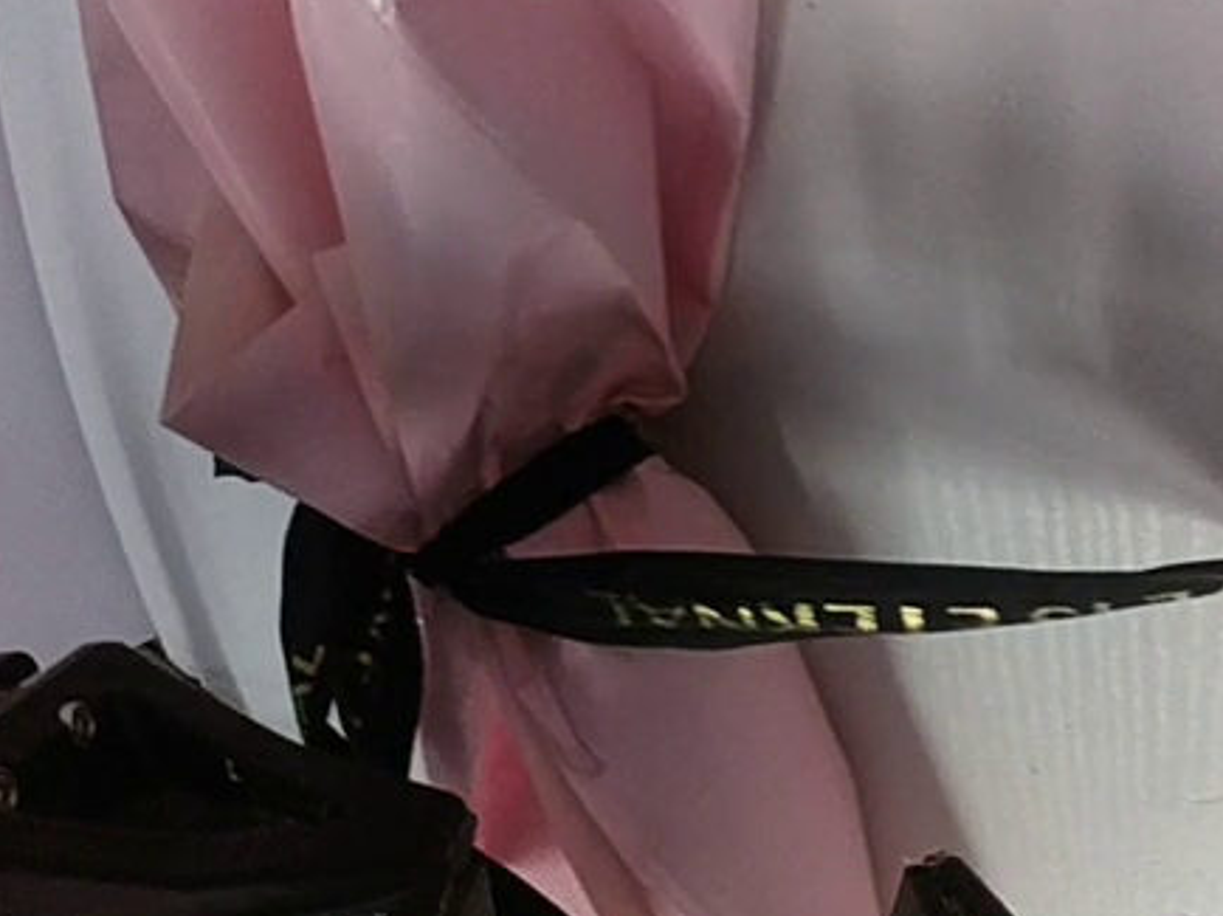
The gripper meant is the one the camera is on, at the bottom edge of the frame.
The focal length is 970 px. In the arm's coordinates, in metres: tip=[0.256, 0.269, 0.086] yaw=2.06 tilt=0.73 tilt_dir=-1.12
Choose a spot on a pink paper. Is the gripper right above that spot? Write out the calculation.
Pink paper: pixel (438, 21)
Going straight down, the gripper lands at: (1058, 552)
Offset right in the image ~ -0.053 m
Offset up in the image ~ 0.085 m
Image right, in the arm's axes = (cos(yaw), sin(yaw)) = (cos(2.06), sin(2.06)) = (-0.470, 0.883)
Image up, in the arm's axes = (-sin(yaw), cos(yaw)) = (-0.883, -0.470)
Move = offset right * image right + offset up * image up = -0.053 * (-0.470, 0.883) + 0.085 * (-0.883, -0.470) = (-0.050, -0.087) m
Goal = tip + move = (0.256, 0.269) + (-0.050, -0.087) = (0.206, 0.182) m
Distance to move = sqrt((-0.050)**2 + (-0.087)**2) = 0.100 m
Lined up (within 0.02 m)? 0.100 >= 0.02, so no
